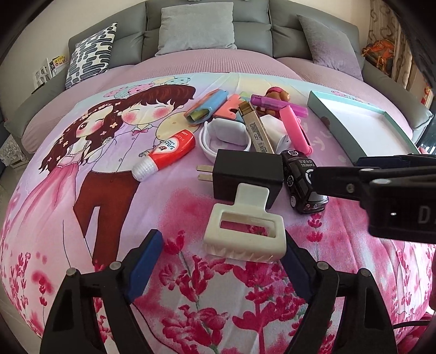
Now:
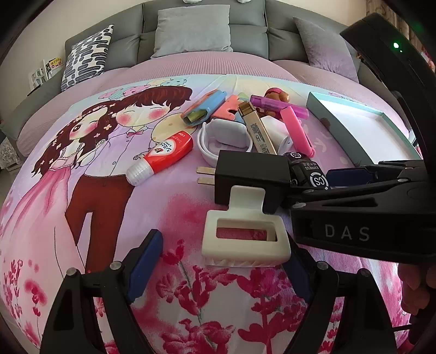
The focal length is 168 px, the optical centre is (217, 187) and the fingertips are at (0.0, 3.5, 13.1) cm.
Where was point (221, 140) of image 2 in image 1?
[222, 139]
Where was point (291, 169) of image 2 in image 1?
[288, 166]
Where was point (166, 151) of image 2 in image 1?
[169, 149]
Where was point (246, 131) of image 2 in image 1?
[245, 130]
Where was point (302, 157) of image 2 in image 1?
[299, 155]
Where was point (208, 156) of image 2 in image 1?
[209, 153]
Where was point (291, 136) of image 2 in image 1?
[289, 135]
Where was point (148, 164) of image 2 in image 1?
[153, 161]
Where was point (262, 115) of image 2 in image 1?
[262, 114]
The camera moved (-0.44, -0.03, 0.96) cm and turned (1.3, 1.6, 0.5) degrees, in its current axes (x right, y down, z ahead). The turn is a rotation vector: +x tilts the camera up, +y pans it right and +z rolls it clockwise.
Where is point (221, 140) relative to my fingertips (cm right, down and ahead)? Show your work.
Same point in image 1: (222, 139)
Lens distortion: small
With the camera's turn undone = (222, 139) rotated by (-1.3, -1.6, -0.5) degrees = (217, 143)
Parallax in x = 217 − 221 = -4 px, too small to triangulate
Depth by eye ≈ 16.9 cm
Right of the camera = (x − centre x) × depth / focal length = (221 − 217) × 16.9 / 168 = 0.4 cm
Down from the camera = (y − centre y) × depth / focal length = (140 − 187) × 16.9 / 168 = -4.7 cm
From the fingertips = (right, down, depth) − fingertips = (0.4, -4.7, 16.9) − (0.0, 3.5, 13.1) = (0.4, -8.2, 3.8) cm
Between the fingers? no
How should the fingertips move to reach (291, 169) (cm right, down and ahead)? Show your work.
Same point in image 1: (288, 166)
Lens distortion: small
With the camera's turn undone = (288, 166) rotated by (-1.3, -1.6, -0.5) degrees = (282, 169)
Parallax in x = 282 − 291 = -9 px, too small to triangulate
Depth by eye ≈ 13.6 cm
Right of the camera ≈ 6.5 cm
Down from the camera ≈ -1.6 cm
From the fingertips = (right, down, depth) − fingertips = (6.5, -1.6, 13.6) − (0.0, 3.5, 13.1) = (6.5, -5.1, 0.5) cm
Between the fingers? no
